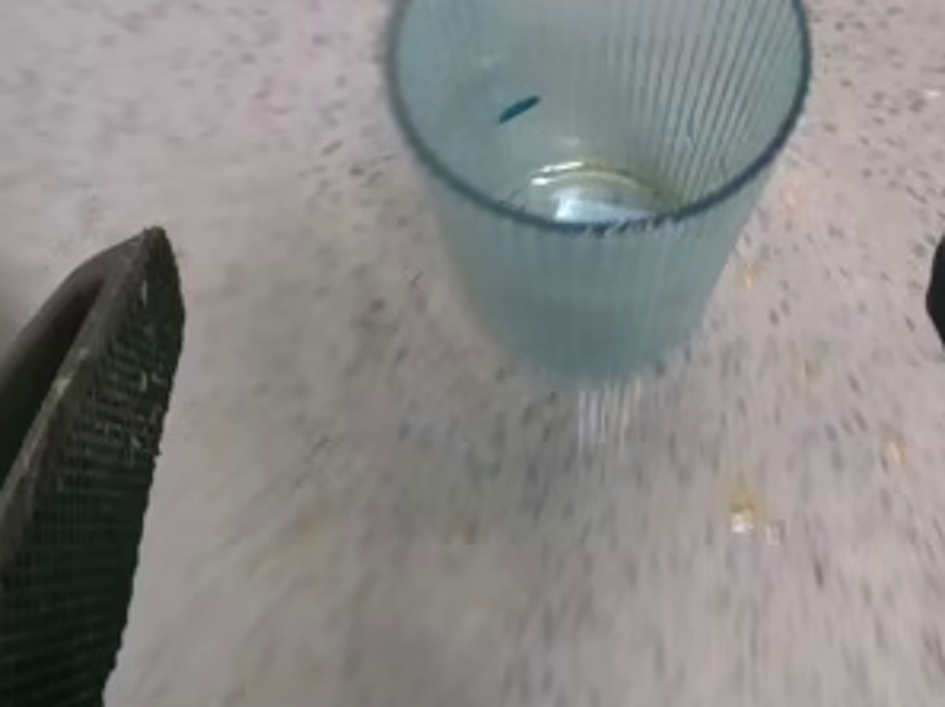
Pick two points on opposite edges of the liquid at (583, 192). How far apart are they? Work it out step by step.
Actual span: about 4.1 cm
Opposite edges: (520, 192), (657, 192)
Span in pixels = 657 - 520 = 137 px
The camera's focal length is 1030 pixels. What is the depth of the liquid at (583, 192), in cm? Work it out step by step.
Depth = focal length * actual span / span in pixels = 1030 * 4.1 / 137 = 30.8 cm
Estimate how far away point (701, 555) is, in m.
0.271
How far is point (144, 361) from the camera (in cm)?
10.8
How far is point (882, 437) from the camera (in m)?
0.279
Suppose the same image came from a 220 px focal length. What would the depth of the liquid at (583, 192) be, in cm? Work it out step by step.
Depth = focal length * actual span / span in pixels = 220 * 4.1 / 137 = 6.6 cm
